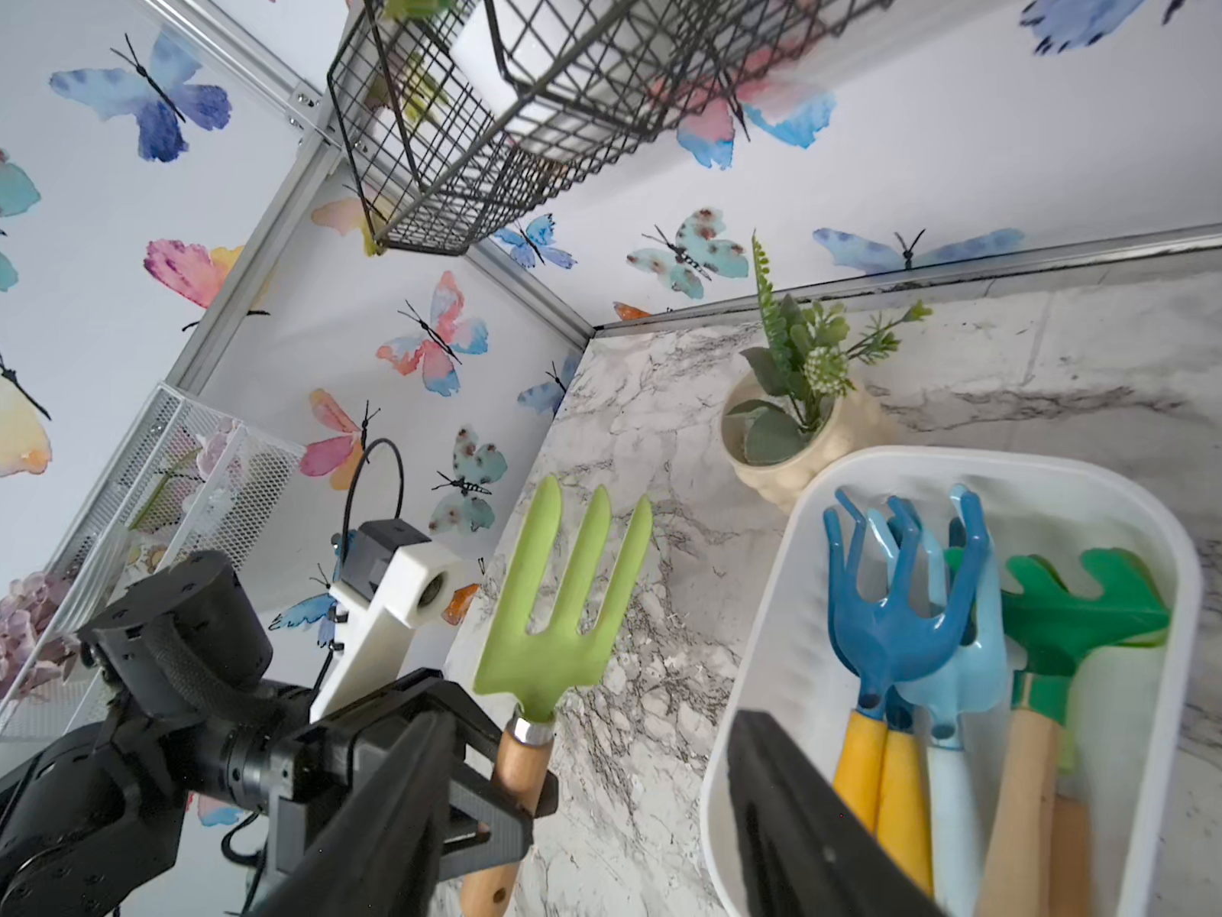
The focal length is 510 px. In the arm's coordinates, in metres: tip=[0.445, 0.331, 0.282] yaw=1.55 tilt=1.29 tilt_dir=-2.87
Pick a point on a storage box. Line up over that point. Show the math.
Storage box: at (770, 633)
Going straight down, the gripper lands at: (971, 858)
Error right in the image ≈ -0.053 m
Error up in the image ≈ 0.100 m
Image right, in the arm's axes = (cos(yaw), sin(yaw)) = (cos(1.55), sin(1.55)) = (0.021, 1.000)
Image up, in the arm's axes = (-sin(yaw), cos(yaw)) = (-1.000, 0.021)
Move = error right * image right + error up * image up = -0.053 * (0.021, 1.000) + 0.100 * (-1.000, 0.021) = (-0.101, -0.051) m
Target = tip + move = (0.445, 0.331) + (-0.101, -0.051) = (0.344, 0.280) m
Length of the move = sqrt((-0.101)^2 + (-0.051)^2) = 0.113 m
Already lined up (within 0.02 m)? 0.113 >= 0.02, so no
